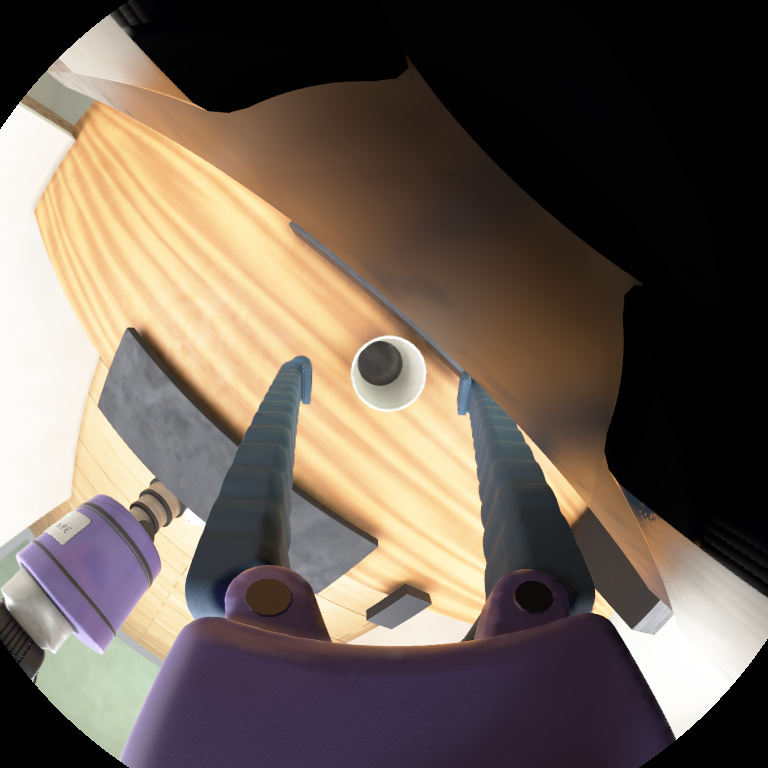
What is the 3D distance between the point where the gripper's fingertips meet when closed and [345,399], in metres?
0.103

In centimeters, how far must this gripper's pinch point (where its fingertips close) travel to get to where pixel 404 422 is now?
11.4

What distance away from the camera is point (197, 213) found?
0.321 m

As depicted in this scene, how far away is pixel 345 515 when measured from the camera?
415 mm

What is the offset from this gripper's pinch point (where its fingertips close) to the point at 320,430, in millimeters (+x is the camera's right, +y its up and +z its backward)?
(-94, -68, -87)

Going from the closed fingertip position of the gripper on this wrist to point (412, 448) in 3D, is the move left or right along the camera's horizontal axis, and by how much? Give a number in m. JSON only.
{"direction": "right", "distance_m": 0.041}

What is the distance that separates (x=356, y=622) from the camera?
1391 mm

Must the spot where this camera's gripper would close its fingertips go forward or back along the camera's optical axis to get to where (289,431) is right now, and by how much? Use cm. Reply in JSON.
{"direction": "back", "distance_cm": 16.9}

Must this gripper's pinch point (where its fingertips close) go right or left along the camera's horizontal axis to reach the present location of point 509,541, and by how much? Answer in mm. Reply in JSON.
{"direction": "right", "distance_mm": 35}

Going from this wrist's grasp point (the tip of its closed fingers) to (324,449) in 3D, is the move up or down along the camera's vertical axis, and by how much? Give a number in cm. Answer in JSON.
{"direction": "down", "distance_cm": 9.8}

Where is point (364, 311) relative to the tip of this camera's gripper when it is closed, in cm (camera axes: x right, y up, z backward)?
(-2.9, 9.8, -6.7)

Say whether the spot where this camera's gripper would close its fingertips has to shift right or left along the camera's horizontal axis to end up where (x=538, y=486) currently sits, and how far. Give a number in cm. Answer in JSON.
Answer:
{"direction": "right", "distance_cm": 5.6}

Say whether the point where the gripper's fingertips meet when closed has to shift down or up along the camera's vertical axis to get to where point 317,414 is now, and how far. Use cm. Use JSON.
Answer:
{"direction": "down", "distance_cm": 4.4}

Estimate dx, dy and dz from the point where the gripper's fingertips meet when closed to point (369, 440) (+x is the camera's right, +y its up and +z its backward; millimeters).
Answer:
(-23, -83, -95)

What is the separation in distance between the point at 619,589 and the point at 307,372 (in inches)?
24.39

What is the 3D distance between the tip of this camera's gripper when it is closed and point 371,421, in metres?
0.108

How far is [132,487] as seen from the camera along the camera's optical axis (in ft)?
3.717

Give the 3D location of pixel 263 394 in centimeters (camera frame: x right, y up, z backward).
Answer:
(-17.4, -1.5, -37.6)

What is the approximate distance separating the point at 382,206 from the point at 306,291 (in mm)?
363
